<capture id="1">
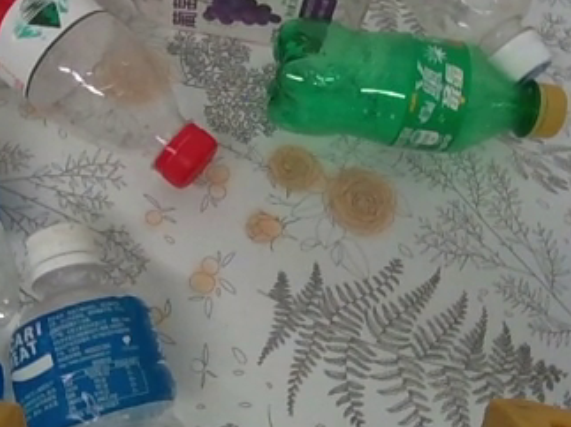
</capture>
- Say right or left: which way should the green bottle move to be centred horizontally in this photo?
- Left
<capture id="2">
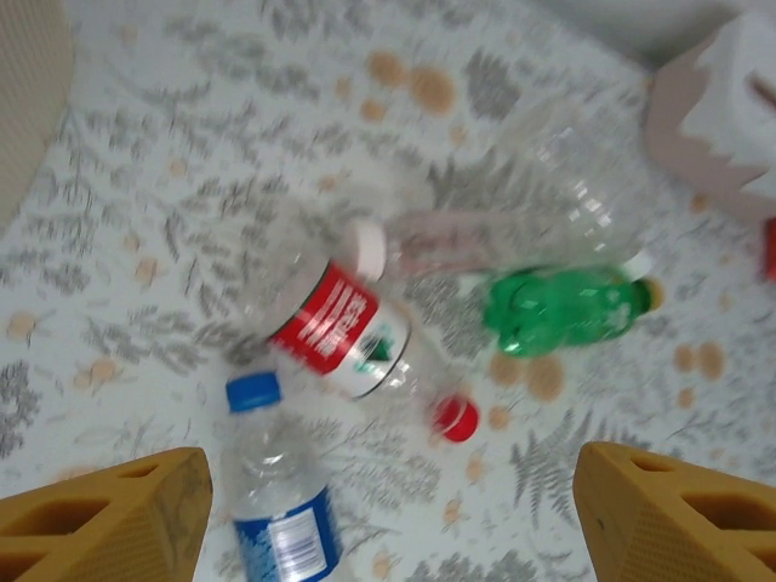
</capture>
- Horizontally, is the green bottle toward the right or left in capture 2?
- Right
